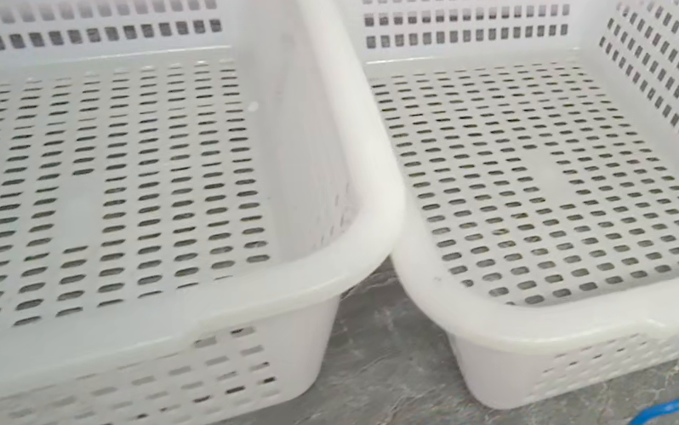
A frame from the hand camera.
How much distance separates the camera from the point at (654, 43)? 38 centimeters.
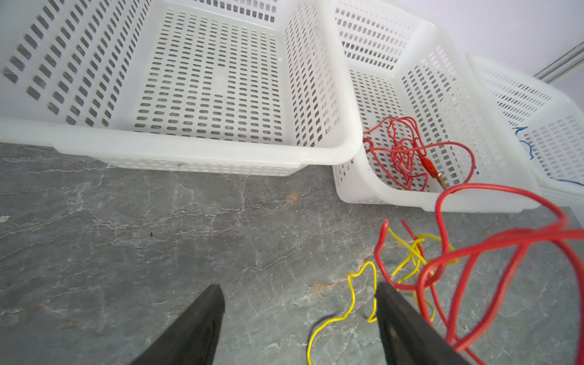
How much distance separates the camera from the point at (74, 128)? 11 centimeters.
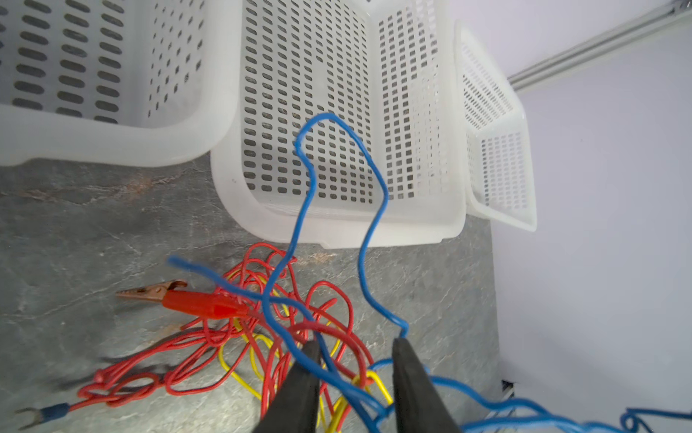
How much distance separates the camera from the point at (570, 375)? 54 centimeters.
